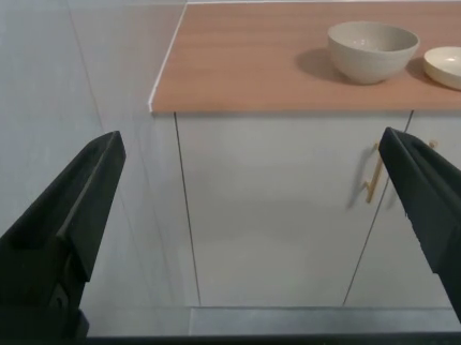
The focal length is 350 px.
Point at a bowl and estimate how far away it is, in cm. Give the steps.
Pixel: (377, 59)
Opposite edges: (330, 53), (414, 53)
Span in the image = 414 - 330 = 84 px
Physical span ≈ 12.4 cm
Depth = focal length × physical span / span in the image = 350 × 12.4 / 84 = 51.7 cm
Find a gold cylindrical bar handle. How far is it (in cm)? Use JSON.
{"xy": [371, 184], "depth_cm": 66.0}
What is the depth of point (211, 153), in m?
0.620
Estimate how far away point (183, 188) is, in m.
0.679
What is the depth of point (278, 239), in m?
0.793
